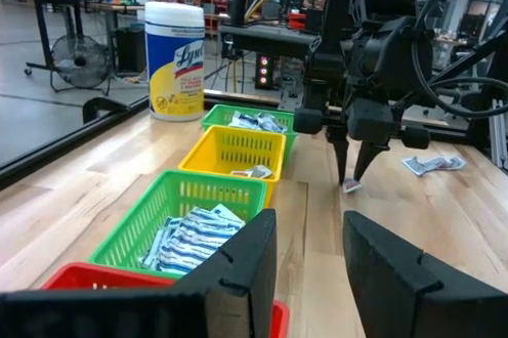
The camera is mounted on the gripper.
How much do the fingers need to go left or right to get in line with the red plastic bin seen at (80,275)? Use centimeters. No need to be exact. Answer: Left: 15 cm.
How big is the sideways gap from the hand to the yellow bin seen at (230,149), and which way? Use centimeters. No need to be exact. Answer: Left: 9 cm.
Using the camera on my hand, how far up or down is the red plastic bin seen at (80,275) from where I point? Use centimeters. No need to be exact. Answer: Down: 9 cm.
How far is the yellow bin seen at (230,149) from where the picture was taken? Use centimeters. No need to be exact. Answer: 52 cm.
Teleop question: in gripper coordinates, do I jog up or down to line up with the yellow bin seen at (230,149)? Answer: Down.
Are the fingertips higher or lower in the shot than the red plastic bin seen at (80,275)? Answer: Higher.
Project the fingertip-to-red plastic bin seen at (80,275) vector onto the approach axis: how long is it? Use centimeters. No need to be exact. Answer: 9 cm.
